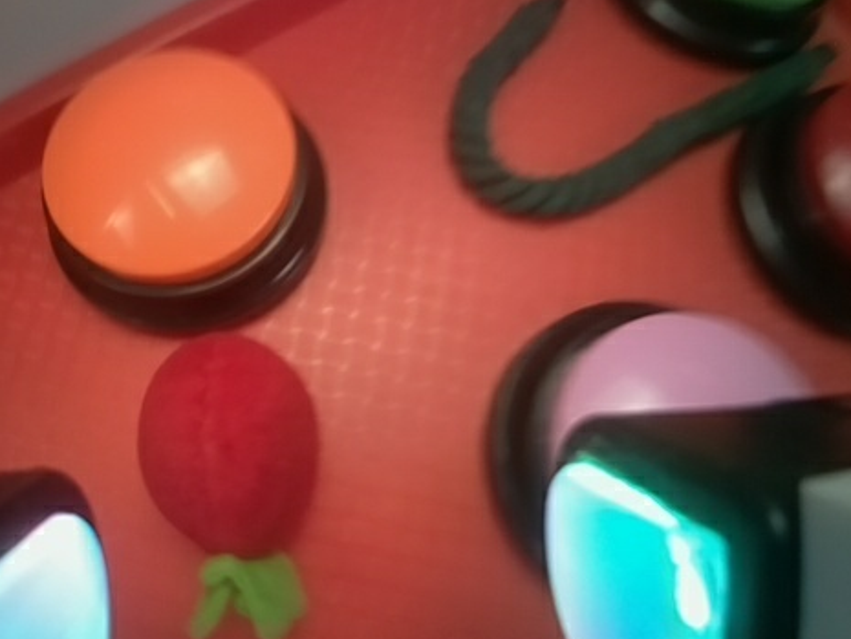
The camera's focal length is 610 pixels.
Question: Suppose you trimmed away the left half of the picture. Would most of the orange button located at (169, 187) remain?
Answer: no

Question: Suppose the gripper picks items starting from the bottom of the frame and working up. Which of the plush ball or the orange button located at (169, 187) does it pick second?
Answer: the orange button

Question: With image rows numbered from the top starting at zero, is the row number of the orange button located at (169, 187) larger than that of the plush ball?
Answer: no

